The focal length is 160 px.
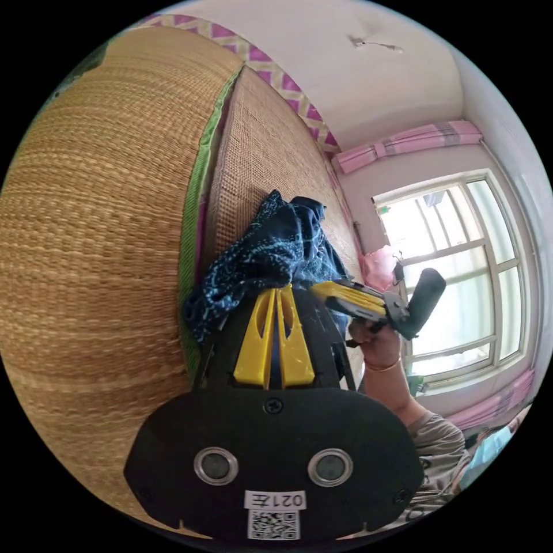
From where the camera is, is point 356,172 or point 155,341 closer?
point 155,341

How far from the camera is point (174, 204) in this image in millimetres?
160

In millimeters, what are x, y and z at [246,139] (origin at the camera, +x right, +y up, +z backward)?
(-82, 367, -316)

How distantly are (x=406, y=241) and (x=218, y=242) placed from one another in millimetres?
2414

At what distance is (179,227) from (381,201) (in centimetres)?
248.5

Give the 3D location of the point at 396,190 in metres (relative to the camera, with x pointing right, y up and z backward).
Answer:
(1.590, 1.223, -1.628)

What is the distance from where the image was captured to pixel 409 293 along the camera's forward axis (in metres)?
1.728

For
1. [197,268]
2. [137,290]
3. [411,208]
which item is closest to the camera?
[137,290]

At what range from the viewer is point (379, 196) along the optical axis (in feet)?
5.810

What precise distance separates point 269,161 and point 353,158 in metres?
2.187

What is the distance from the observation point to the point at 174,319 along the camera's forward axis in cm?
14.4

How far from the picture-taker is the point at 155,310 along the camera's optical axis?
13.0 centimetres

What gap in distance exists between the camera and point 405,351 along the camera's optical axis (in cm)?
160.9

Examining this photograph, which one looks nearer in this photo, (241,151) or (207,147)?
(207,147)

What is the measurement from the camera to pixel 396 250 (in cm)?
182.7

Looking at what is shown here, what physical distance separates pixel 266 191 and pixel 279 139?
0.403 m

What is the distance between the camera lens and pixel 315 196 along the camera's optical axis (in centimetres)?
66.6

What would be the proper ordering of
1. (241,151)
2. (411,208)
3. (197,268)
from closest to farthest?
(197,268) → (241,151) → (411,208)

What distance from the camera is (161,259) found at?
0.143 metres

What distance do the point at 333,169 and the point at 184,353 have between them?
2820 mm

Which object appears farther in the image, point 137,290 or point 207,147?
point 207,147

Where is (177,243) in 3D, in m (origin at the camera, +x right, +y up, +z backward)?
(-0.115, 0.044, -0.160)

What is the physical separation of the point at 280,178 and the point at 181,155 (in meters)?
0.315
